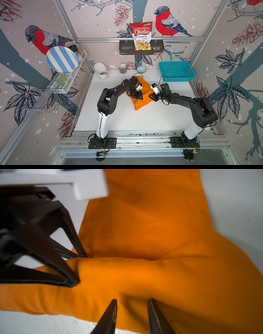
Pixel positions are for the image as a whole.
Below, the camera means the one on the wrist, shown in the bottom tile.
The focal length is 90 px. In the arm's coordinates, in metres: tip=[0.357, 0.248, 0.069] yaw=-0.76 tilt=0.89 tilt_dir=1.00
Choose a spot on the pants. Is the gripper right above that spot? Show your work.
Pants: at (132, 311)
Where the gripper would land: (133, 302)
Error right in the image ≈ -0.002 m
Error up in the image ≈ -0.008 m
Image right, in the arm's axes = (cos(yaw), sin(yaw)) = (cos(-0.76), sin(-0.76)) = (0.725, -0.689)
Image up, in the arm's axes = (-sin(yaw), cos(yaw)) = (0.689, 0.725)
Move = error right × image right + error up × image up = -0.002 × (0.725, -0.689) + (-0.008) × (0.689, 0.725) = (-0.007, -0.004) m
Target = tip + move = (0.357, 0.248) + (-0.007, -0.004) = (0.350, 0.244) m
Length of the move = √((-0.007)² + (-0.004)²) = 0.008 m
Lined up (within 0.02 m)? 0.008 < 0.02, so yes
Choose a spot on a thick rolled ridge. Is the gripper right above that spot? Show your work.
Thick rolled ridge: at (142, 274)
Where the gripper would land: (133, 302)
Error right in the image ≈ 0.011 m
Error up in the image ≈ 0.027 m
Image right, in the arm's axes = (cos(yaw), sin(yaw)) = (cos(-0.76), sin(-0.76)) = (0.725, -0.689)
Image up, in the arm's axes = (-sin(yaw), cos(yaw)) = (0.689, 0.725)
Move = error right × image right + error up × image up = 0.011 × (0.725, -0.689) + 0.027 × (0.689, 0.725) = (0.027, 0.012) m
Target = tip + move = (0.357, 0.248) + (0.027, 0.012) = (0.384, 0.260) m
Length of the move = √(0.027² + 0.012²) = 0.030 m
Lined up (within 0.02 m)? 0.030 ≥ 0.02, so no
